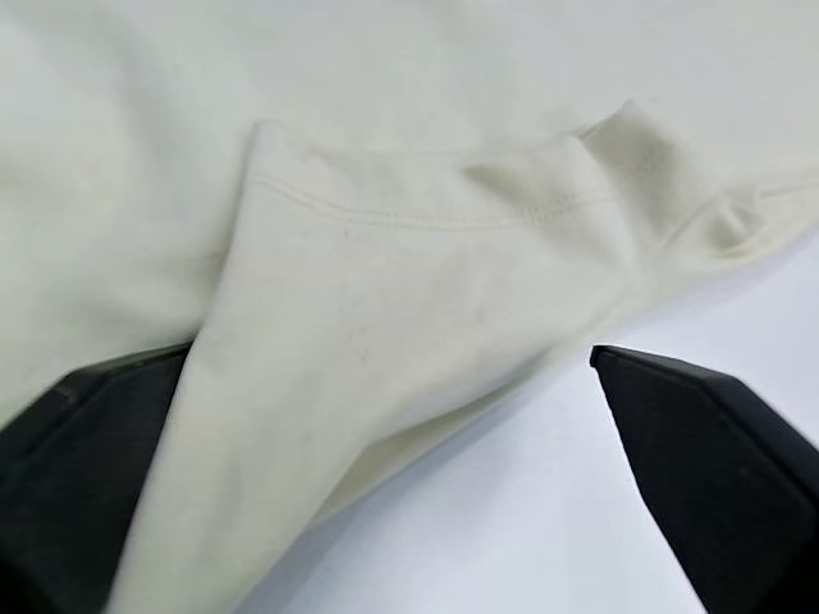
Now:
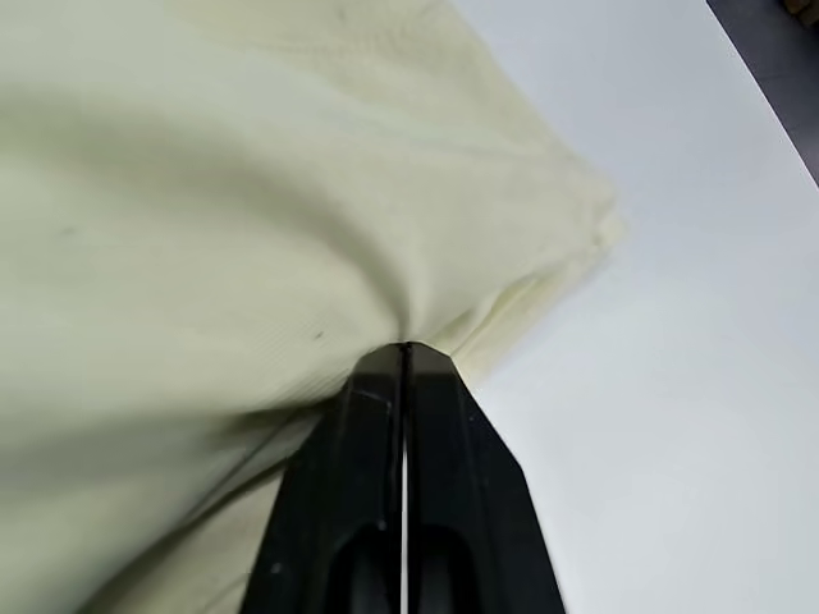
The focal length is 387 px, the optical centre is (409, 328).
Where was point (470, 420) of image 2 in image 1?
on the gripper
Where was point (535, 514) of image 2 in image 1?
on the gripper
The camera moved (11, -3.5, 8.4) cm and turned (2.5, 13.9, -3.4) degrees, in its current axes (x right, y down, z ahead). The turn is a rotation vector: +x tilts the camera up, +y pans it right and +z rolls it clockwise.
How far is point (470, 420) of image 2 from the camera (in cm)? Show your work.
Same point in image 1: it moves with the camera, so can't triangulate
Depth by eye ≈ 6.7 cm
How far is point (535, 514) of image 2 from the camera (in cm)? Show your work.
Same point in image 1: it moves with the camera, so can't triangulate
Depth by eye ≈ 5.7 cm
